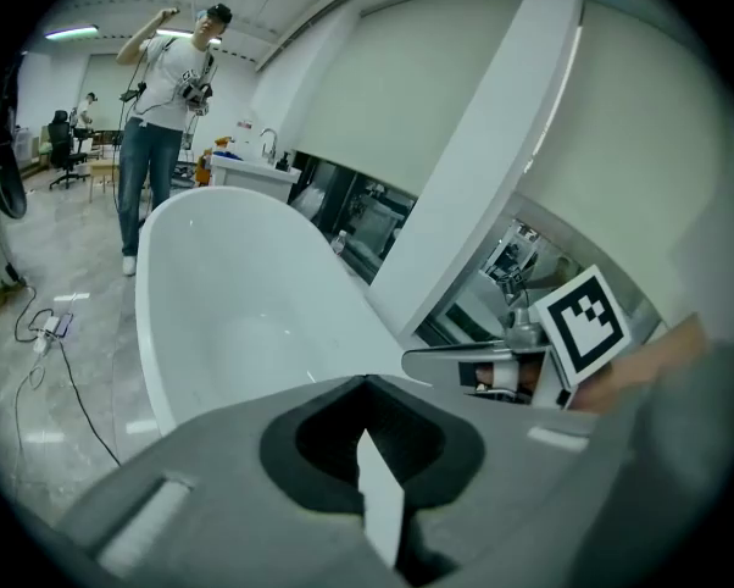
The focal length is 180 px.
Q: Does the spot at pixel 417,178 appear deeper in the image than the tub @ 238,316? Reply YES or NO.
A: NO
